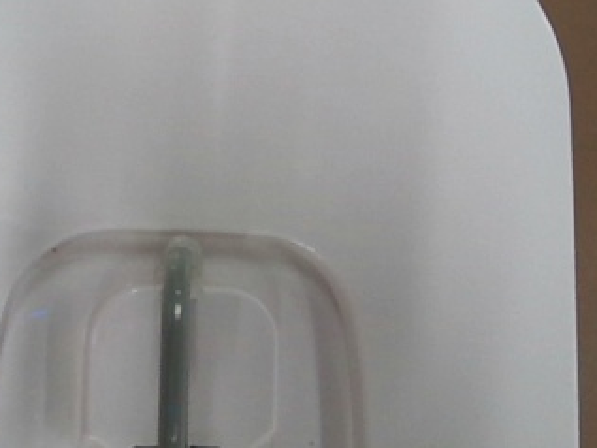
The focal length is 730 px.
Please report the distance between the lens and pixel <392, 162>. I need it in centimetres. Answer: approximately 20.4 cm
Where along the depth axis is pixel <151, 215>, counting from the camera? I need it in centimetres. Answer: approximately 18.8 cm
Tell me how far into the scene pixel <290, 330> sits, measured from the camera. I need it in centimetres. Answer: approximately 19.9 cm
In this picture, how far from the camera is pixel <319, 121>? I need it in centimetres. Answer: approximately 20.0 cm
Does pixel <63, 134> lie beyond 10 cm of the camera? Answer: yep
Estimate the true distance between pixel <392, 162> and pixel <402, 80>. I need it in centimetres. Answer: approximately 2.3 cm
